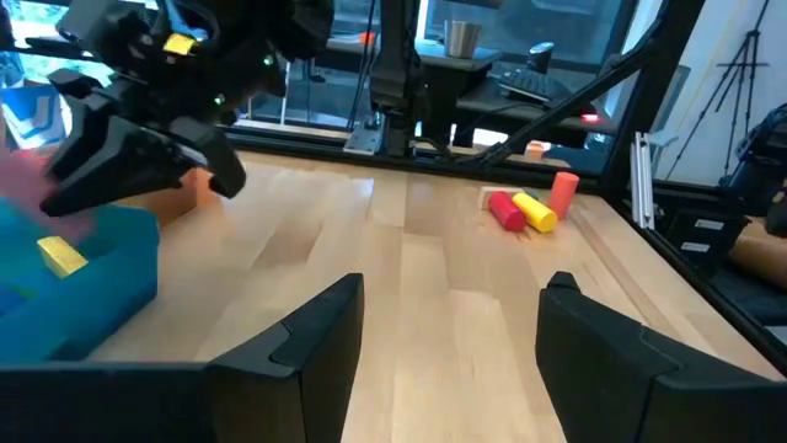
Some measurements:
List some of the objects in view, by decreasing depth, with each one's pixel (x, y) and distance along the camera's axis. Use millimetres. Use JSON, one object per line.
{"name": "black tripod", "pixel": [747, 55], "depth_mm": 2703}
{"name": "black keyboard", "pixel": [541, 87], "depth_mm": 1001}
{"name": "metal cup", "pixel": [461, 37], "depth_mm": 928}
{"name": "wooden block", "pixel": [486, 191], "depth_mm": 541}
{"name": "red cylinder", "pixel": [565, 186], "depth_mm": 533}
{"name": "red cylinder", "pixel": [501, 204], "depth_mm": 517}
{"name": "yellow cylinder", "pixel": [539, 215], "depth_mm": 498}
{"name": "yellow block", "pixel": [59, 256], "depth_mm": 289}
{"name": "blue fabric bin", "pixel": [67, 319], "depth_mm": 240}

